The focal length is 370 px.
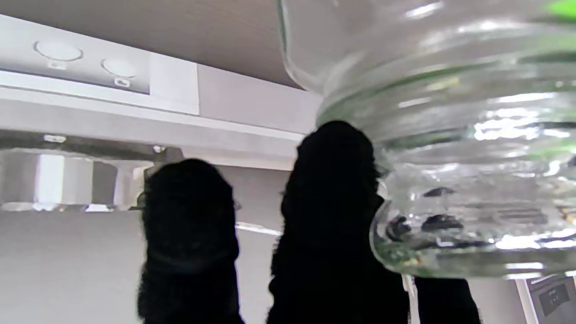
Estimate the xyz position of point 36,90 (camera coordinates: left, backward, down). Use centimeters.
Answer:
(18.5, -31.2, -5.3)

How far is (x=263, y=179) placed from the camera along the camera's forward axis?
381 mm

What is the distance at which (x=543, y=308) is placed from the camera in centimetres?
65.0

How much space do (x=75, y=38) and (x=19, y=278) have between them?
0.630 feet

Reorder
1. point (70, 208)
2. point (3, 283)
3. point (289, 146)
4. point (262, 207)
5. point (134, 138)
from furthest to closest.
point (289, 146), point (262, 207), point (134, 138), point (70, 208), point (3, 283)

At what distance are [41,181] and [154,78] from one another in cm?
12.8

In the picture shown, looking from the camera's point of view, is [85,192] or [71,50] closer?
[85,192]

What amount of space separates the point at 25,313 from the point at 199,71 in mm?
241

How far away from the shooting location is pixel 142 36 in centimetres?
34.2

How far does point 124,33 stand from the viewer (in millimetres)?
339

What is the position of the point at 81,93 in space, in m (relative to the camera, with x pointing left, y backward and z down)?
(0.161, -0.327, -0.054)

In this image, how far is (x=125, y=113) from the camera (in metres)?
0.337

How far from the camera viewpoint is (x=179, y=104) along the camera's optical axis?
1.198ft

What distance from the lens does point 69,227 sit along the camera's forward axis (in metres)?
0.288

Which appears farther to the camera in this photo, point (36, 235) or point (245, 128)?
point (245, 128)

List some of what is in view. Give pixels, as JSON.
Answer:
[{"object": "clear funnel", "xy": [491, 224]}]

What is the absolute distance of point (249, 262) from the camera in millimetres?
340

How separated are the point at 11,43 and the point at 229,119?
6.71 inches
